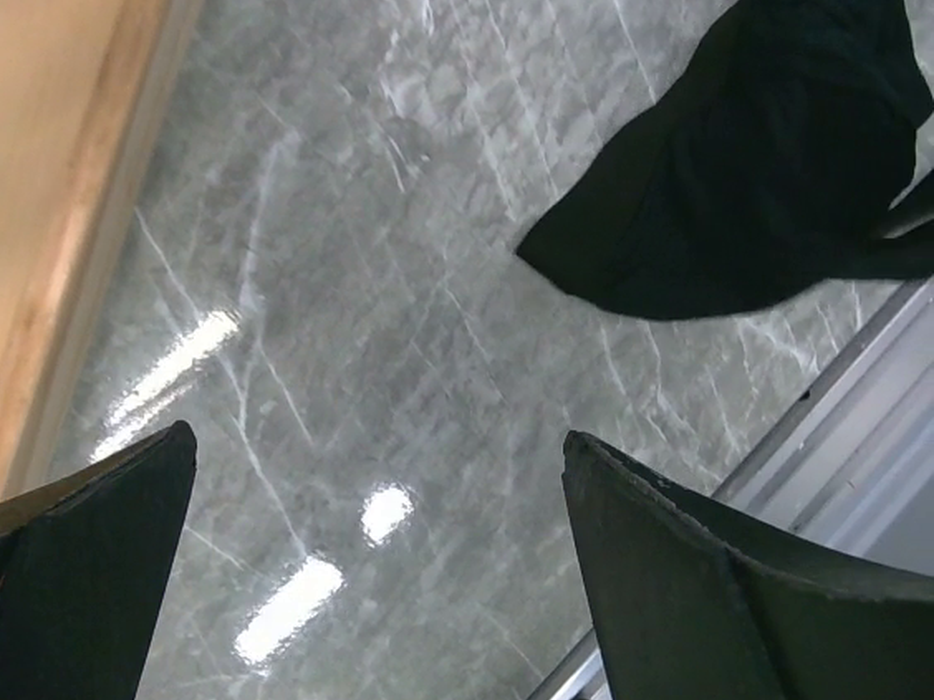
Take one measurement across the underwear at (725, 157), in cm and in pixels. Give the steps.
Actual span ~ 17.5 cm
Endpoints: (725, 14), (725, 315)
Apparent span = 315 - 14 = 301 px
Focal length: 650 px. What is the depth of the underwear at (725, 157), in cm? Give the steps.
Depth = focal length * actual span / apparent span = 650 * 17.5 / 301 = 37.8 cm
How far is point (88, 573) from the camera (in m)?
0.10
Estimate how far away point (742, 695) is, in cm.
7.1
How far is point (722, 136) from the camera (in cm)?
36.8
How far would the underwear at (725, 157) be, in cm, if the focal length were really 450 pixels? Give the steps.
Depth = focal length * actual span / apparent span = 450 * 17.5 / 301 = 26.2 cm
